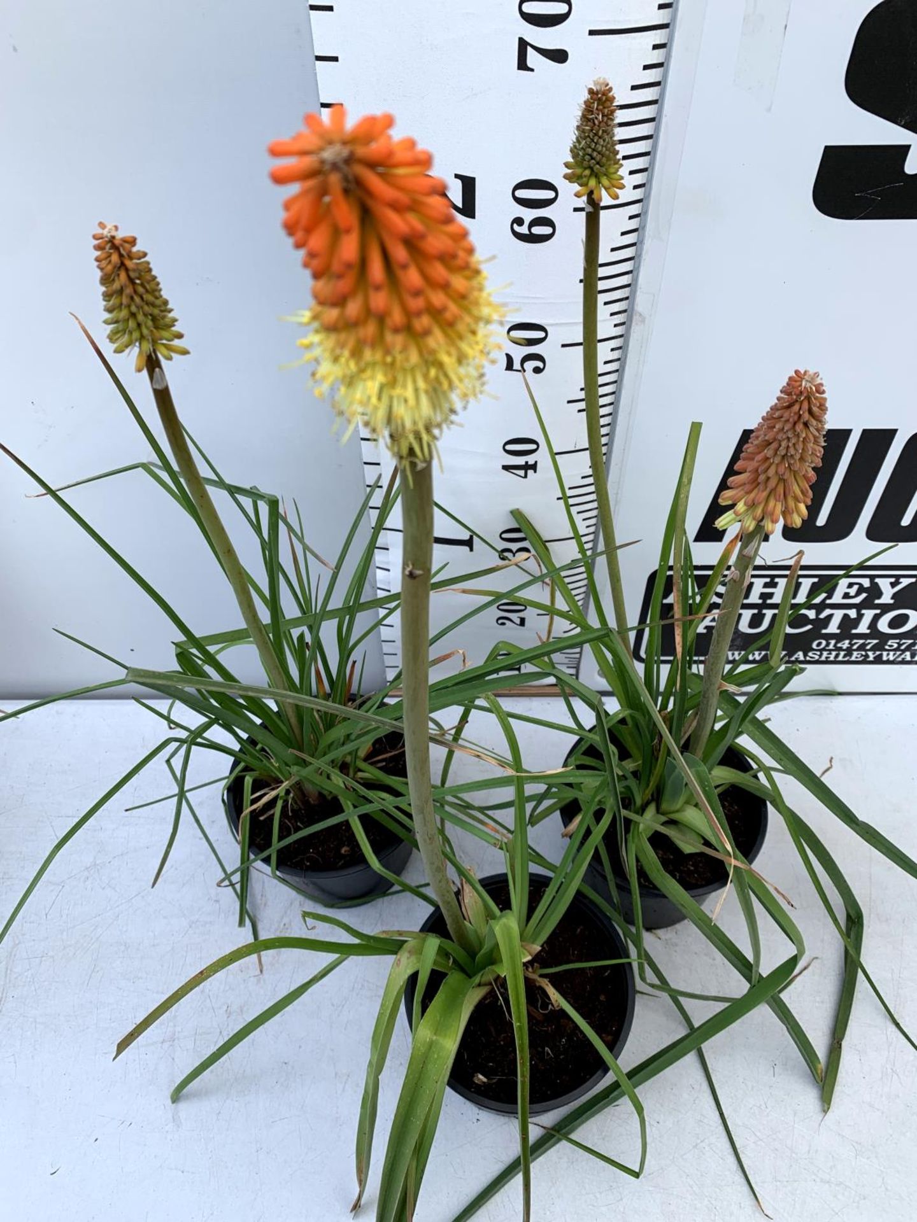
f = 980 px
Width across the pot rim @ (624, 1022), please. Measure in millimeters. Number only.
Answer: 151
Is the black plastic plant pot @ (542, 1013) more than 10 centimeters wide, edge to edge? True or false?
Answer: True
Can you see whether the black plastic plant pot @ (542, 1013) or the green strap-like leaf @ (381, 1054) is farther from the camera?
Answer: black plastic plant pot
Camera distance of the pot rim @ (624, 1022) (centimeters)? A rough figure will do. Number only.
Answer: 64
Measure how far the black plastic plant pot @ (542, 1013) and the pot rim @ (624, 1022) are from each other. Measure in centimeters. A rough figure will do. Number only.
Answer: 5
